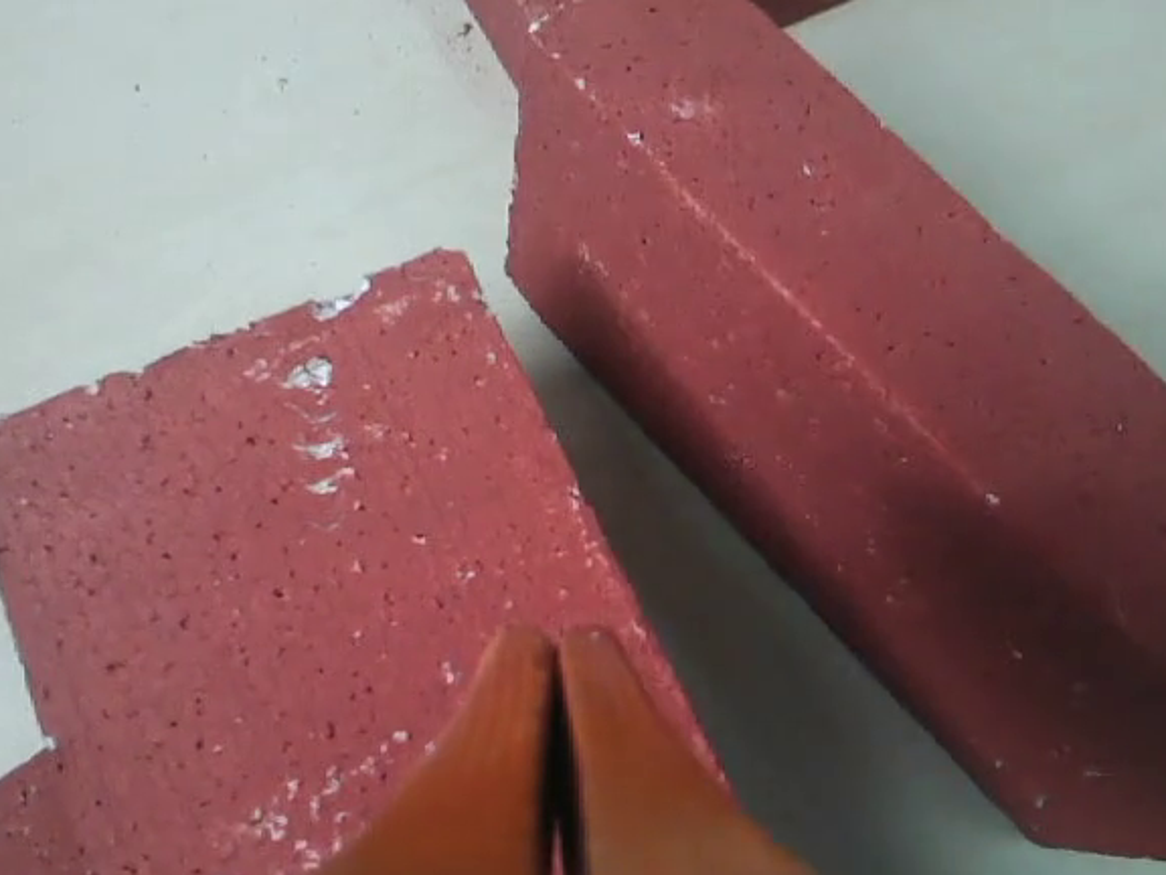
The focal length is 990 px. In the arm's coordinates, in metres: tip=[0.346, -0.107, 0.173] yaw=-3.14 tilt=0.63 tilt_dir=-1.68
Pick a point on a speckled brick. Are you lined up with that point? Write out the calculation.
Speckled brick: at (286, 588)
Spot straight below the gripper: (496, 710)
Error right in the picture ≈ -0.049 m
Error up in the picture ≈ 0.025 m
Picture right, in the arm's axes = (cos(yaw), sin(yaw)) = (cos(-3.14), sin(-3.14)) = (-1.000, -0.002)
Picture up, in the arm's axes = (-sin(yaw), cos(yaw)) = (0.002, -1.000)
Move = error right × picture right + error up × picture up = -0.049 × (-1.000, -0.002) + 0.025 × (0.002, -1.000) = (0.049, -0.025) m
Goal = tip + move = (0.346, -0.107) + (0.049, -0.025) = (0.395, -0.132) m
Distance to move = √(0.049² + (-0.025)²) = 0.055 m
Lined up (within 0.02 m)? 0.055 ≥ 0.02, so no
